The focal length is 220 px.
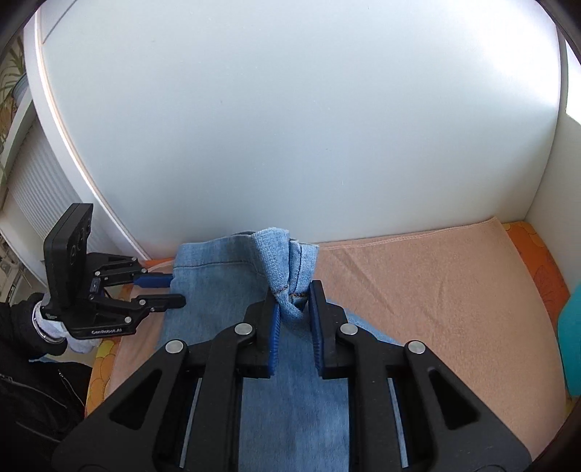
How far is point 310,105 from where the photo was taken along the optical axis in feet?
0.500

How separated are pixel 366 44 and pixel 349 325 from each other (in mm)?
174

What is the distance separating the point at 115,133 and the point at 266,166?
161 millimetres

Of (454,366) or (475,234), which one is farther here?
(475,234)

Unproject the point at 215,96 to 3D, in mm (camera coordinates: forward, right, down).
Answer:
(146, -58, -105)

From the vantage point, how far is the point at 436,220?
22.0 centimetres

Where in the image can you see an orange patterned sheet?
(537, 261)

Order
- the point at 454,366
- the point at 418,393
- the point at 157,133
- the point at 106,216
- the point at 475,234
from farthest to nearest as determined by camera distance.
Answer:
the point at 106,216, the point at 475,234, the point at 157,133, the point at 454,366, the point at 418,393

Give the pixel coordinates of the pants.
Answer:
(225, 283)

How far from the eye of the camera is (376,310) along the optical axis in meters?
0.167

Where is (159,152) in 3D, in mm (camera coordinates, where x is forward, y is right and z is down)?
(179, -123, -75)

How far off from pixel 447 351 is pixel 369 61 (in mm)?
224

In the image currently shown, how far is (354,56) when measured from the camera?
12.1cm

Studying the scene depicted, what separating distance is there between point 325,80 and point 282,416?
237 mm

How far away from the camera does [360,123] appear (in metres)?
0.160

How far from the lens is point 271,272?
10.6 centimetres

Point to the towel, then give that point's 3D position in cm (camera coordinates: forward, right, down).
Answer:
(436, 291), at (16.5, 12.8, 5.2)

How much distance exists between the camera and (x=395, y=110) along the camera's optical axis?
0.485ft

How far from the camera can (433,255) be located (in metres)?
0.193

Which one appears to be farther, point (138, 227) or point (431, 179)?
point (138, 227)

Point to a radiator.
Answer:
(33, 189)
